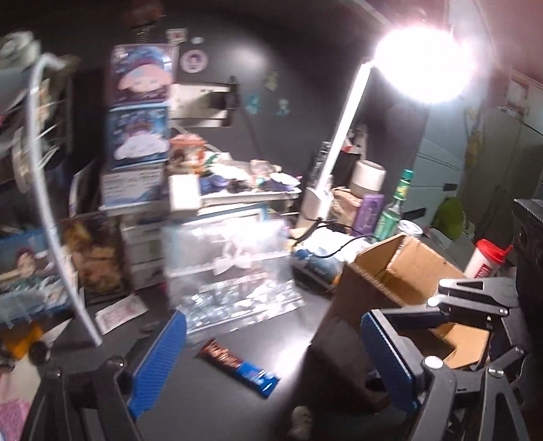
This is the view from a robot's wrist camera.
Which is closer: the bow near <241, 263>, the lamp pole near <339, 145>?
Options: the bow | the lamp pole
the bow
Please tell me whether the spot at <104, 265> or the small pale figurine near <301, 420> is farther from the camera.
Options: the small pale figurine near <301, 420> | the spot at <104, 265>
the spot at <104, 265>
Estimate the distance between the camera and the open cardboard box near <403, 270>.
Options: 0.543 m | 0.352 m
0.352 m
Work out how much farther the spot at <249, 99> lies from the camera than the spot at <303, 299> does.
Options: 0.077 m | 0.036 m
0.077 m
